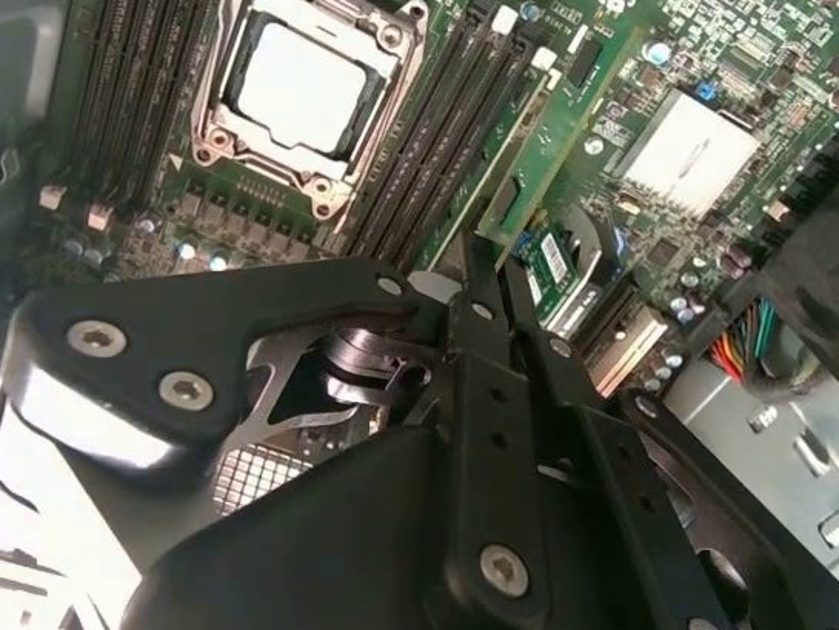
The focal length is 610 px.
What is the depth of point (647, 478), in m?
0.093
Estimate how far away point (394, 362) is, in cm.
11.7
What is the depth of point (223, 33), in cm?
23.6
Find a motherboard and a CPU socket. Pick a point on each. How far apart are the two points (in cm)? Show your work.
Motherboard: at (630, 108), depth ≈ 25.9 cm
CPU socket: at (311, 70), depth ≈ 24.1 cm
Offset across the image ≈ 13.2 cm
Depth offset = 25.9 - 24.1 = 1.8 cm
Distance = sqrt(offset across the image^2 + depth offset^2) = sqrt(13.2^2 + 1.8^2) = 13.3 cm
